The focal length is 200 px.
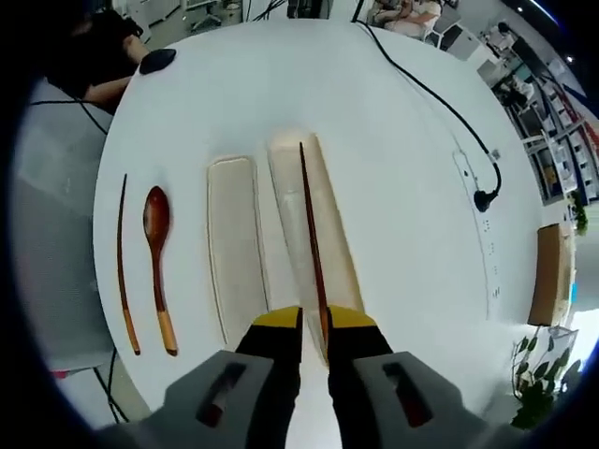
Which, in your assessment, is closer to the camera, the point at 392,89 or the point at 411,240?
the point at 411,240

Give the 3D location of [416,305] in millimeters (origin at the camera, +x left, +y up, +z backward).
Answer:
(-125, -102, -192)

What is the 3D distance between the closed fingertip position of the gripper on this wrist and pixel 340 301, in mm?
52

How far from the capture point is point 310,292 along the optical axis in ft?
0.564

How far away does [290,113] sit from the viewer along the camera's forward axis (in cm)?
22.1

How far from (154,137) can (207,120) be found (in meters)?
0.083

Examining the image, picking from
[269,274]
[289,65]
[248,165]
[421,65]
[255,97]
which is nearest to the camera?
[269,274]

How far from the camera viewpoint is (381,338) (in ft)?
0.246

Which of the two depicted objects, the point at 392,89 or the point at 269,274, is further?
the point at 392,89

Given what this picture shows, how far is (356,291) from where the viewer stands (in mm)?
175

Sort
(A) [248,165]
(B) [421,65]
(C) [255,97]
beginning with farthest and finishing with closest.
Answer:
(B) [421,65]
(C) [255,97]
(A) [248,165]

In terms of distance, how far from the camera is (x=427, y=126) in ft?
0.837

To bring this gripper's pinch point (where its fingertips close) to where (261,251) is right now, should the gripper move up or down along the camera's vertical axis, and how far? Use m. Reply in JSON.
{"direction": "up", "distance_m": 0.025}

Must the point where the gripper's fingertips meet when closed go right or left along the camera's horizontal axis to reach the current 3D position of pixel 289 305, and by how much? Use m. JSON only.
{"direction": "left", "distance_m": 0.030}

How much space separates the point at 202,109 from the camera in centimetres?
20.8

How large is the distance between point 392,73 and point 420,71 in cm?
11.5

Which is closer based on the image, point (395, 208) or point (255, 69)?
point (395, 208)

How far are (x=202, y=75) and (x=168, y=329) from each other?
1.182ft

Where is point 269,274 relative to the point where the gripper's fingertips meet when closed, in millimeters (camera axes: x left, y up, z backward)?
(49, 3, -50)

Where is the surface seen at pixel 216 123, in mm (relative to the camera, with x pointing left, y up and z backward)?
(115, 119, -206)

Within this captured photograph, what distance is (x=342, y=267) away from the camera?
6.94 inches

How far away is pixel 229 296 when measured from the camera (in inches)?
6.59

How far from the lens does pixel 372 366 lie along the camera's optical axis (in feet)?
0.178

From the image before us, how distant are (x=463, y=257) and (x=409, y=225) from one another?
113mm

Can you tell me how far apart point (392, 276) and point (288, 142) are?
187mm

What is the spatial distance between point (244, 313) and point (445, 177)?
30.9 cm

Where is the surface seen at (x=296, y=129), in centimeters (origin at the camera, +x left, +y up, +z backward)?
(1.6, 10.5, -21.6)
